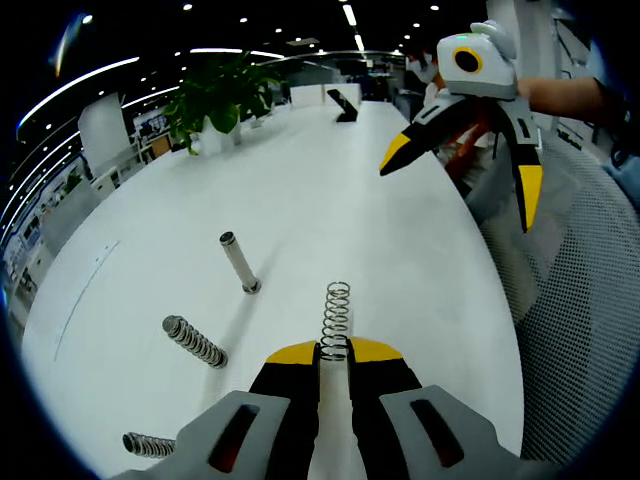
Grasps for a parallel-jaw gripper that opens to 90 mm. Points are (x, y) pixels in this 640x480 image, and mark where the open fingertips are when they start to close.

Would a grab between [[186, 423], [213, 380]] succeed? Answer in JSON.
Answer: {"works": false, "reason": "misses"}

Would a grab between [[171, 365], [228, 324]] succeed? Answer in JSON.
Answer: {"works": true}

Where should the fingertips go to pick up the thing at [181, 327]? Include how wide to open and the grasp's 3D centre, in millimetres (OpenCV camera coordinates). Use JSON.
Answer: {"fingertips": [[183, 365], [210, 322]], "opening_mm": 38, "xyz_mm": [-88, 67, 107]}

